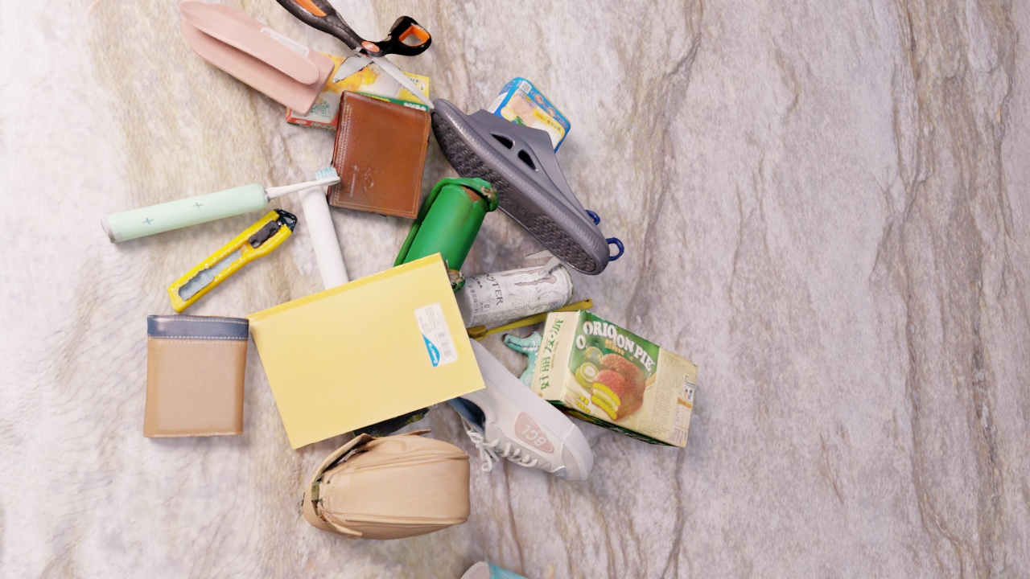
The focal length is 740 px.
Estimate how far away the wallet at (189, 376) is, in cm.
69.7
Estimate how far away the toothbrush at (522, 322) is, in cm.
90.6
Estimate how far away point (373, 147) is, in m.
0.782
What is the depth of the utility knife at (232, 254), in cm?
73.3
